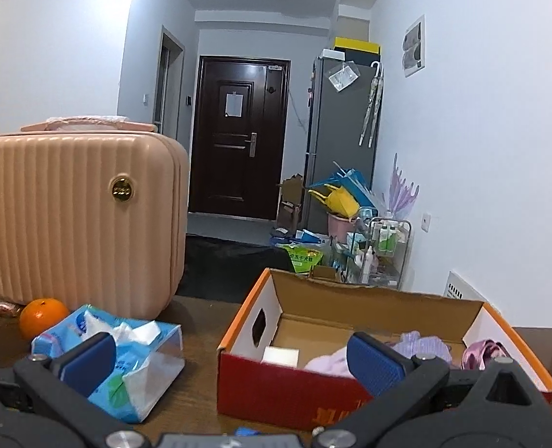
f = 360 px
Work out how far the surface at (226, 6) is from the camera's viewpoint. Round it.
Approx. 382 cm.
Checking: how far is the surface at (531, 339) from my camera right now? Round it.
Approx. 49 cm.
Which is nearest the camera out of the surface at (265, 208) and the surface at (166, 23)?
The surface at (166, 23).
